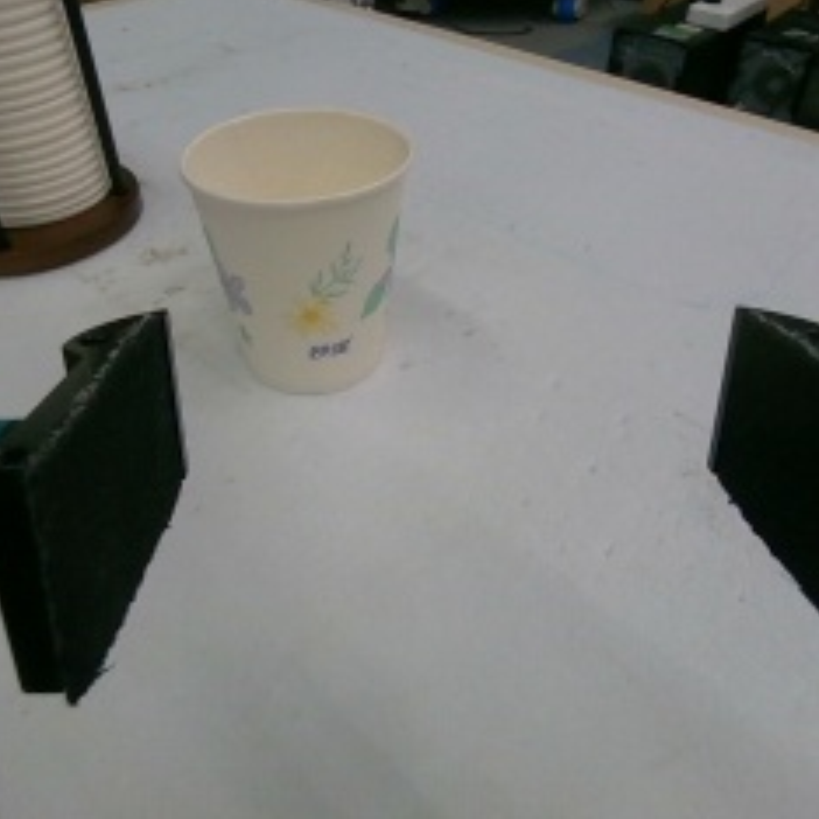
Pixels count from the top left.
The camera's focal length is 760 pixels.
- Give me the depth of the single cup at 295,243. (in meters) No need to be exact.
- 0.23 m.
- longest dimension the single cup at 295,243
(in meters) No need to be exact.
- 0.10 m.
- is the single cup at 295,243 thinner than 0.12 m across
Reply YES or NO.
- YES.
